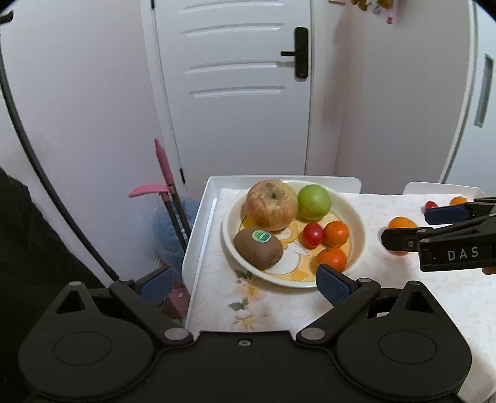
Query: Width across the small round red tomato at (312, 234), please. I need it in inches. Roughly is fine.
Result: 1 inch
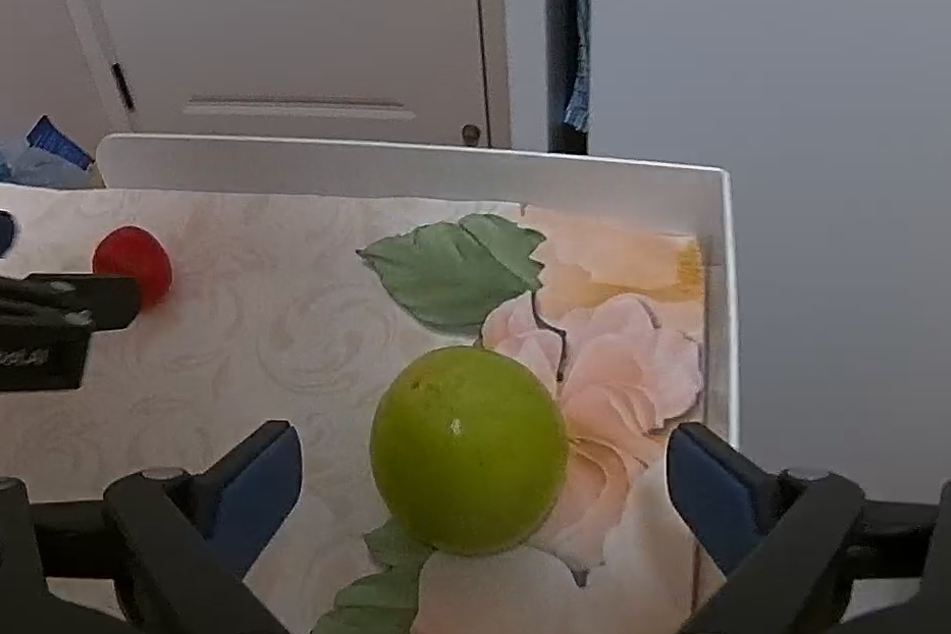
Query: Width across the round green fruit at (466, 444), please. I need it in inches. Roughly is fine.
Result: 2 inches
